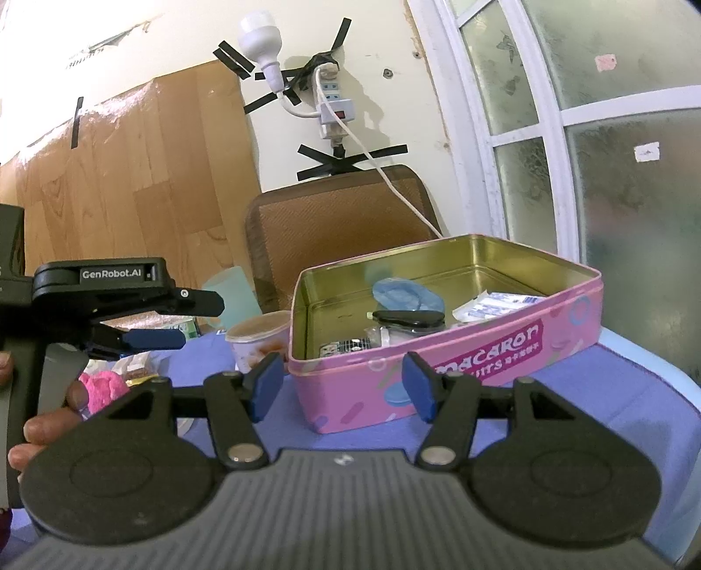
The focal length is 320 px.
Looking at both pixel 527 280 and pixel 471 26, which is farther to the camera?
pixel 471 26

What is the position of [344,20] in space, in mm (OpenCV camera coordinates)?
(11, -574, 554)

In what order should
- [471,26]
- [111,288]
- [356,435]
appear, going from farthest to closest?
[471,26] → [356,435] → [111,288]

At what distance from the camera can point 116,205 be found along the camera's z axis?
55.8 centimetres

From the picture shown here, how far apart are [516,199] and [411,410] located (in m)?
0.51

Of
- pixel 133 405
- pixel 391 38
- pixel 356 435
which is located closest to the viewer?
pixel 133 405

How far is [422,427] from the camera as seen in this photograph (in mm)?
224

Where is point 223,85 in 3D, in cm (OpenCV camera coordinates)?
(-23.3, -39.3, 54.5)

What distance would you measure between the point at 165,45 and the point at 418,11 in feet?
1.89

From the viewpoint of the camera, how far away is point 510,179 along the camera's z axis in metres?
0.56

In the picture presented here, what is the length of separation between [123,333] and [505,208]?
2.212 ft

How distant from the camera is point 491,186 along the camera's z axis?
23.98 inches

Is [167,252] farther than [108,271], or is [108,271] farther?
[167,252]

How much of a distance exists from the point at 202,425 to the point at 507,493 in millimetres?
299

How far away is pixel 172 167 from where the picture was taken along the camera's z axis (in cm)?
56.2

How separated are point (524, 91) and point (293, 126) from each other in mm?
442

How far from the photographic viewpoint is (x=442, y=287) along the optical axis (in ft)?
1.61

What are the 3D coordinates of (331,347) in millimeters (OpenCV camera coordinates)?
(-8, 69, 332)

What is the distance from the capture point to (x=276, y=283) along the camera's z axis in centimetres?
61.3

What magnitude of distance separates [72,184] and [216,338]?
49.7cm

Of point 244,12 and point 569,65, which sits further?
point 244,12

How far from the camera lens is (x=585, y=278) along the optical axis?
0.26m

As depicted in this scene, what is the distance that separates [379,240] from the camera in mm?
617
